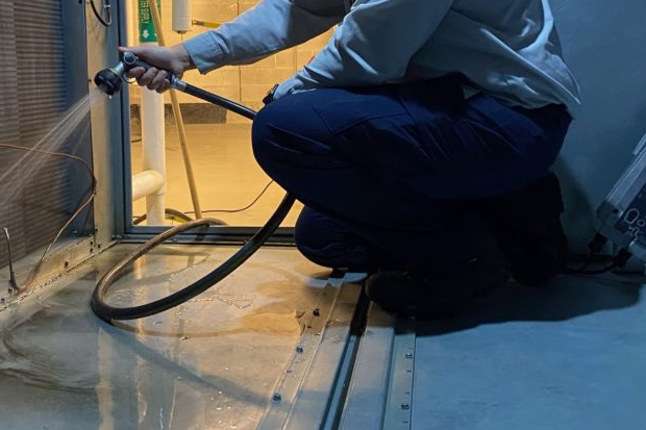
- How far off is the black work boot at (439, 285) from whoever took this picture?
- 1549 millimetres
